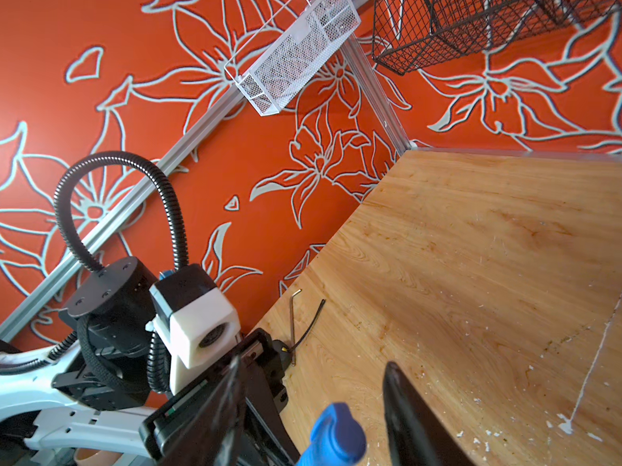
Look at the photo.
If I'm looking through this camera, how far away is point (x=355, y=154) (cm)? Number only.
79.1
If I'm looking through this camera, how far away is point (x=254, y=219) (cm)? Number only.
71.7
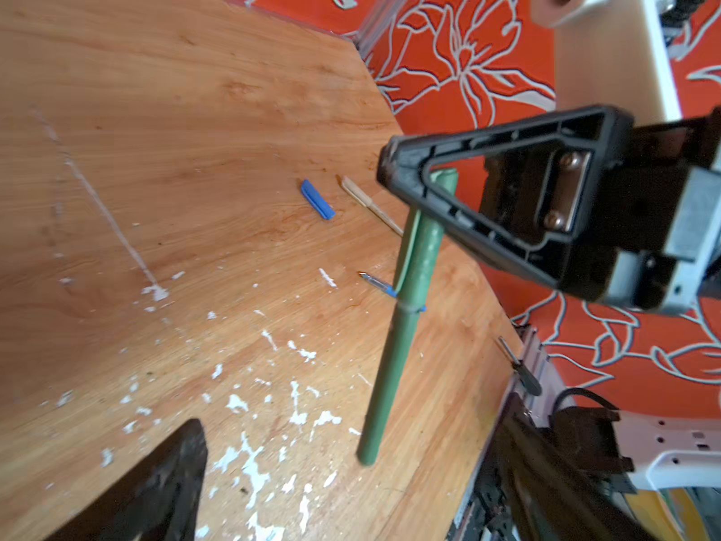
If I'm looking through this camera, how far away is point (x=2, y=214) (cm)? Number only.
20.0
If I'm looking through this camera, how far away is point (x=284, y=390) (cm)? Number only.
28.4
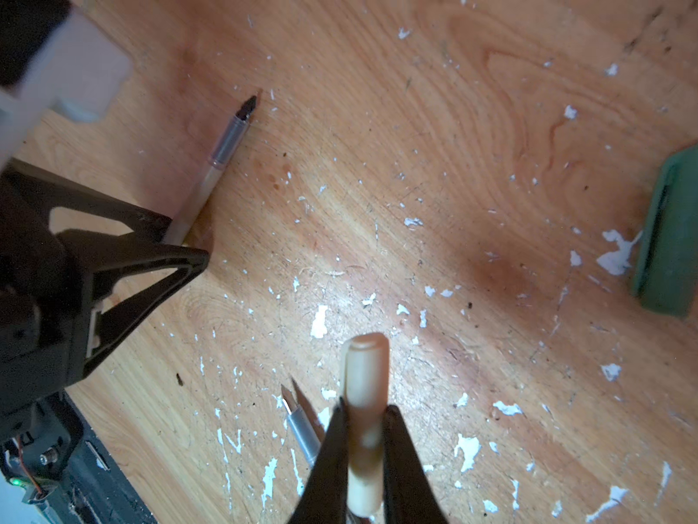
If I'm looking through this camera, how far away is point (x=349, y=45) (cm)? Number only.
14.3
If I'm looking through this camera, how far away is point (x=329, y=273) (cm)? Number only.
16.4
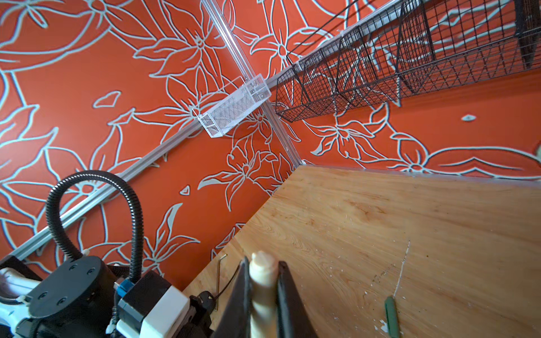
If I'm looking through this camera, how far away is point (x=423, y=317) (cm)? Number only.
30.6
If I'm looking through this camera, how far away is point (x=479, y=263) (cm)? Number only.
32.0
